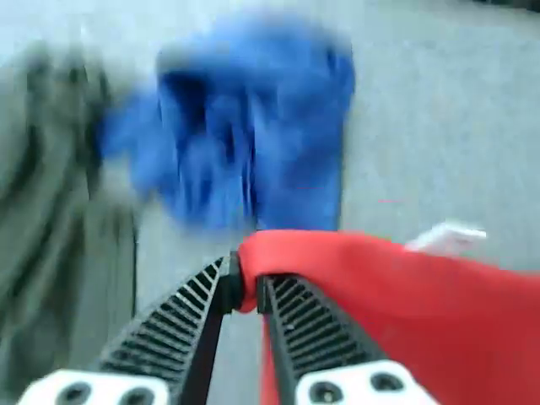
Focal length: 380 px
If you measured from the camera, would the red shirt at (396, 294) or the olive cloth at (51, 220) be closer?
the red shirt
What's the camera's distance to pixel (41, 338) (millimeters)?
240 mm
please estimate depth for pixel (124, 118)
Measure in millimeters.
312 mm
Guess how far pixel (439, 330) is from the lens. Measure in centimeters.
13.7 cm
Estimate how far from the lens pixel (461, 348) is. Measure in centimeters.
14.2 cm
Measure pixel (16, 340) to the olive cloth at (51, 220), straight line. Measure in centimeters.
7.9 cm
